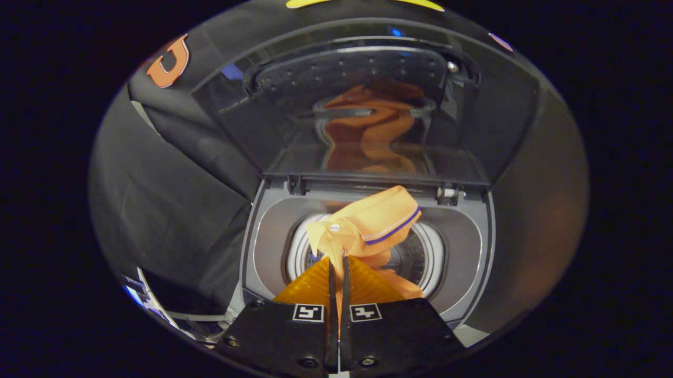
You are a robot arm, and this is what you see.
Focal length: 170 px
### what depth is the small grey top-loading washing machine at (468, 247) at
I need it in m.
0.161m

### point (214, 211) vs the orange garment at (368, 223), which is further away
Point (214, 211)

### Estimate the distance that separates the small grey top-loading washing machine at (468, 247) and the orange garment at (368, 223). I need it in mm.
147mm

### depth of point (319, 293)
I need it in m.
0.084m

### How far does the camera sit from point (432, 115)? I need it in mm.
109mm

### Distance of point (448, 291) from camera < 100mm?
Nope

